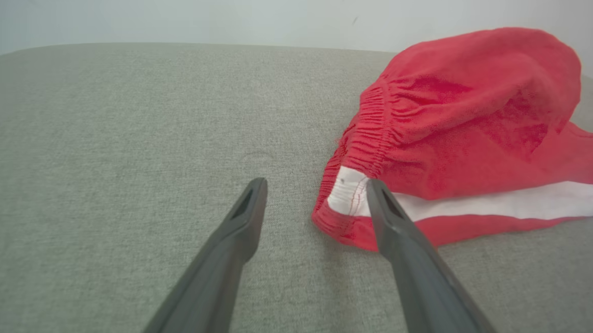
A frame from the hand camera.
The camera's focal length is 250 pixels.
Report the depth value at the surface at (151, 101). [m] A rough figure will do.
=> 0.22 m
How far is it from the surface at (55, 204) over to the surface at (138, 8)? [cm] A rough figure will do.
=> 46 cm
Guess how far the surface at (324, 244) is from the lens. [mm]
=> 142 mm
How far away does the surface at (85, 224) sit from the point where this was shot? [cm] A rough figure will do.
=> 14 cm
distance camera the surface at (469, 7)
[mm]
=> 525 mm
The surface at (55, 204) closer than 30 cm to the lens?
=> Yes
